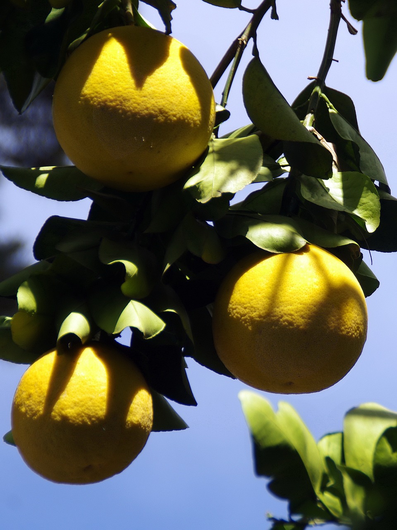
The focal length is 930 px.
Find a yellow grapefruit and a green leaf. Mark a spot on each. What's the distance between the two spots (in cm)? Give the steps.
Yellow grapefruit: pixel (133, 109), depth ≈ 61.5 cm
Green leaf: pixel (283, 122), depth ≈ 65.8 cm
Difference across the image ≈ 10.3 cm
Depth difference = 65.8 − 61.5 = 4.3 cm
Total distance = √(difference across the image² + depth difference²) = √(10.3² + 4.3²) = 11.2 cm
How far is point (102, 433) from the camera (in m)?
0.596
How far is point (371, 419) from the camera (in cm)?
64.1
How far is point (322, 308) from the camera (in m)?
0.627
